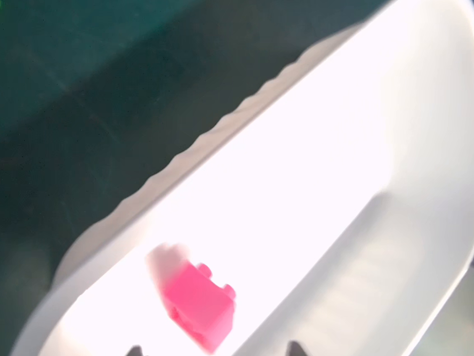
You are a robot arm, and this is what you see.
[request] From the viewpoint of someone looking back toward the camera, is the white tray located at (327, 197) on their right or left?
[reply] left
[request] If only the right half of the picture were kept, would the part of the white tray located at (327, 197) be cropped out?
[reply] no
